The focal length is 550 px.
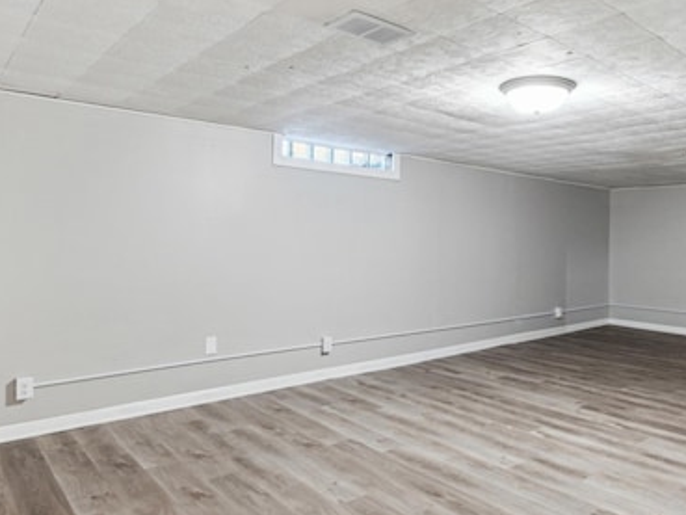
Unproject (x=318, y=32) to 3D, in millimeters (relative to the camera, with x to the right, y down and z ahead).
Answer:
(-100, -1042, 2555)

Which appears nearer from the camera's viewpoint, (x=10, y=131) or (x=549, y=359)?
(x=10, y=131)

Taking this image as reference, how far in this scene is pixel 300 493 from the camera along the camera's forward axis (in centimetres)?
303

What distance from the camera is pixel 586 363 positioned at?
598cm

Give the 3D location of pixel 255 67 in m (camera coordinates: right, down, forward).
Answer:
(-0.47, -1.06, 3.15)

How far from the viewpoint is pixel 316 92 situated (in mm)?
3567

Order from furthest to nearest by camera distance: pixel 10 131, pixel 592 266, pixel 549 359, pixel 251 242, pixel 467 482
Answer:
pixel 592 266, pixel 549 359, pixel 251 242, pixel 10 131, pixel 467 482

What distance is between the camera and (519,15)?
2198 mm

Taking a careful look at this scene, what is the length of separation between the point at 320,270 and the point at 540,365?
2.67 metres

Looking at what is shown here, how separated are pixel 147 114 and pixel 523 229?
4852mm

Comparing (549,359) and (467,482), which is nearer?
(467,482)

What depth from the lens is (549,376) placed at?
17.8 ft

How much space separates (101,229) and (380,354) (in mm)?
2894

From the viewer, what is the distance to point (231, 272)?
486 centimetres

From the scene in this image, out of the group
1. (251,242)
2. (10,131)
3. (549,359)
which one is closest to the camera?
(10,131)

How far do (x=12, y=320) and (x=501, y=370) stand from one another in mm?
4222

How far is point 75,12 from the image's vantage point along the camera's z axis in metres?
2.53

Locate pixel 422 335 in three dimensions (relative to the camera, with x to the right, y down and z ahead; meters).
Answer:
(0.93, 0.88, 6.20)

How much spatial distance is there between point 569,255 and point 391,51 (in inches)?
243

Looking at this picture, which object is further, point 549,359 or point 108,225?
point 549,359

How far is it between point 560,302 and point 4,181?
6.70 m

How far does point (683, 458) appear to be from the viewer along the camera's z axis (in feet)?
10.7

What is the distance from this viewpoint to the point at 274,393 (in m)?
4.97
